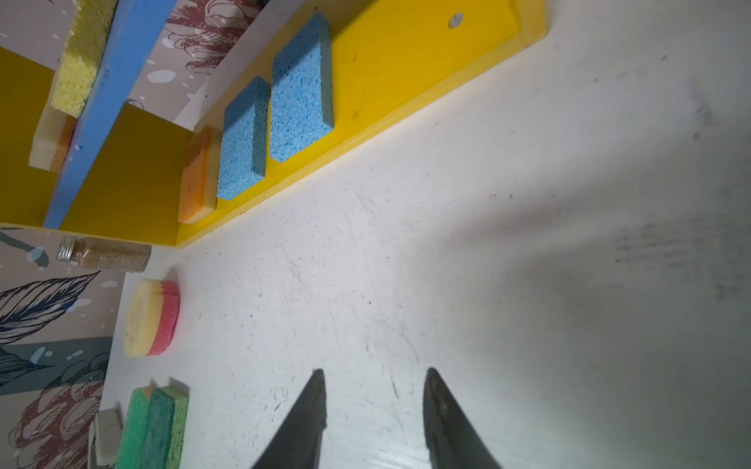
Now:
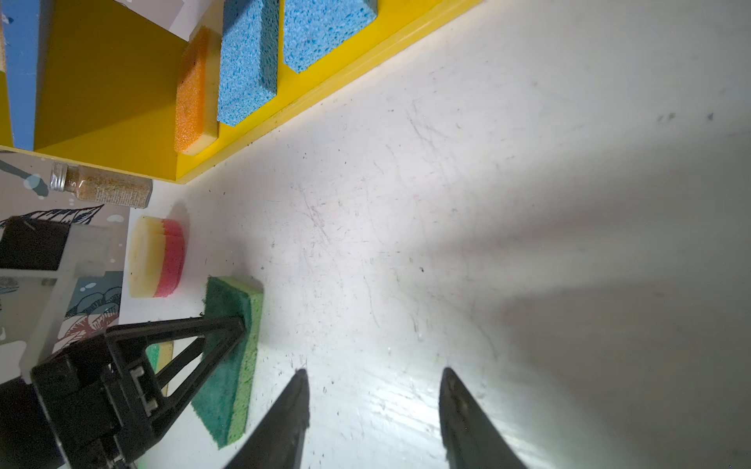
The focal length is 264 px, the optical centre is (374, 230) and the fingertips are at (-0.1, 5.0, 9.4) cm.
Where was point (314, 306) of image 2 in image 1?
[293, 342]
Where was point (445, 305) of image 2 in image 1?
[385, 327]
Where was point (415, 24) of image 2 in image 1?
[358, 135]
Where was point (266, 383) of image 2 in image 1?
[252, 420]
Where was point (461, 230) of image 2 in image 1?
[393, 271]
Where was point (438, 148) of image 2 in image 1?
[376, 215]
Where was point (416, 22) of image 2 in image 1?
[359, 133]
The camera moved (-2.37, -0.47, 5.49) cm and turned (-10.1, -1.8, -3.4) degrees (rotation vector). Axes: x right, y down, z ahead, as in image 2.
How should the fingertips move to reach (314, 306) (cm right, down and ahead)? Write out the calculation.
Same point in image 1: (293, 342)
Lens distortion: small, but non-square pixels can throw off triangulation
Estimated depth ≈ 18.4 cm
Right of the camera ≈ -4.2 cm
Down from the camera ≈ 4.9 cm
From the fingertips = (right, down, depth) - fingertips = (-4.2, 4.9, 18.4) - (-0.1, 5.0, 9.4) = (-4.1, -0.1, 9.0) cm
Would the fingertips close on that exact spot? no
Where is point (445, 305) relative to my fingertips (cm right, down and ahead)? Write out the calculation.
Same point in image 1: (385, 327)
Lens distortion: small
Without the rotation = (385, 327) rotated by (10.1, 1.8, 3.4) degrees = (388, 278)
Shift in x = 388 - 445 = -57 px
Pixels from centre = 388 - 374 = 14 px
Depth = (focal length * move right - pixels from centre * move ahead) / shift = (264 * (-2.37) - 14 * 5.49) / (-57) = (-625.68 - 76.86) / (-57) = -702.54 / (-57) = 12.3 cm
Right of the camera ≈ 3.3 cm
Down from the camera ≈ 3.3 cm
From the fingertips = (right, down, depth) - fingertips = (3.3, 3.3, 12.3) - (-0.1, 5.0, 9.4) = (3.4, -1.7, 2.9) cm
Would the fingertips close on that exact spot? no
